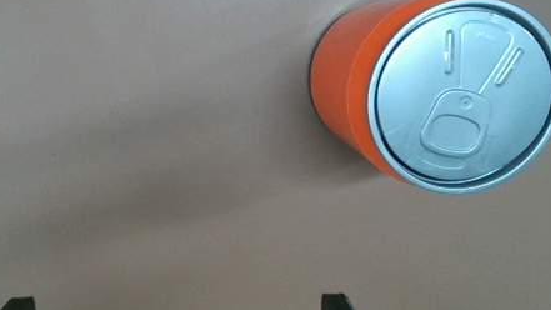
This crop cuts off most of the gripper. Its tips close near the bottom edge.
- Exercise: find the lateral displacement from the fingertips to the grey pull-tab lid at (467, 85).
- 22.7 centimetres right.
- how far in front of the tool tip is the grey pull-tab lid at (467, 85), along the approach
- 24.4 centimetres.
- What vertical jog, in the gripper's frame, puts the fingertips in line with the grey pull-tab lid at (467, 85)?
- 6.5 centimetres up.
